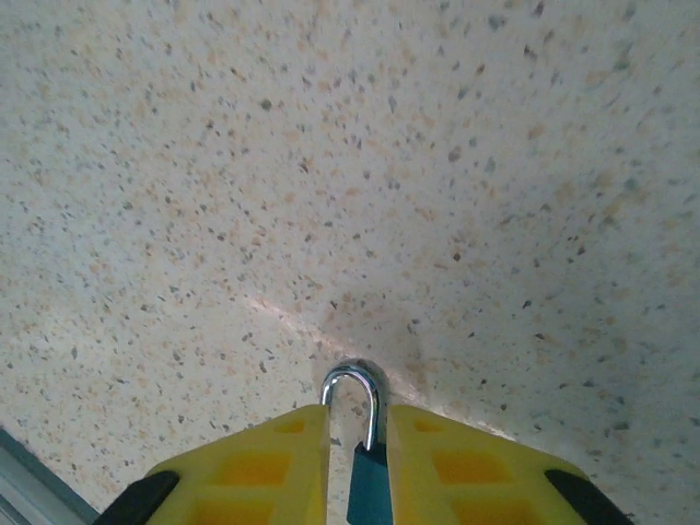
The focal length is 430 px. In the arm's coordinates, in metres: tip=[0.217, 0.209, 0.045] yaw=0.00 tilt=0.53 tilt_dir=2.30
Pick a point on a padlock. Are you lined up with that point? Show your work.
Padlock: pixel (370, 497)
Going straight down, the gripper lands at: (403, 374)
Offset right in the image ≈ -0.008 m
Offset up in the image ≈ -0.035 m
Image right, in the arm's axes = (cos(yaw), sin(yaw)) = (cos(0.00), sin(0.00)) = (1.000, 0.000)
Image up, in the arm's axes = (-sin(yaw), cos(yaw)) = (0.000, 1.000)
Move = offset right · image right + offset up · image up = -0.008 · (1.000, 0.000) + (-0.035) · (0.000, 1.000) = (-0.008, -0.035) m
Goal = tip + move = (0.217, 0.209) + (-0.008, -0.035) = (0.209, 0.174) m
Distance to move = √((-0.008)² + (-0.035)²) = 0.036 m
Lined up (within 0.02 m)? 0.036 ≥ 0.02, so no
